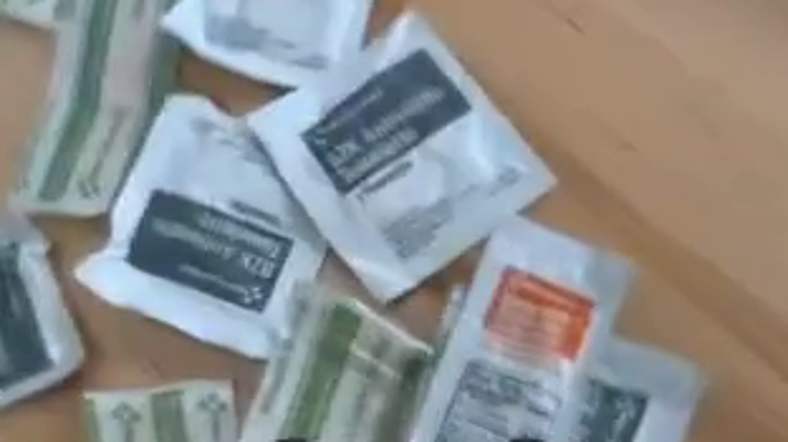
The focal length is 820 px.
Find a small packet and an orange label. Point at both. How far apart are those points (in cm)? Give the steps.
Small packet: pixel (412, 173), depth ~ 18.9 cm
Orange label: pixel (541, 316), depth ~ 17.7 cm
Difference in the image plane ~ 4.3 cm
Depth difference = 18.9 - 17.7 = 1.2 cm
Straight-line distance = sqrt(difference in the image plane**2 + depth difference**2) = sqrt(4.3**2 + 1.2**2) = 4.5 cm
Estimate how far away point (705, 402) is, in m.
0.171
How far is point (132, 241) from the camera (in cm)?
19.6
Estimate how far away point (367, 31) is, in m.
0.199
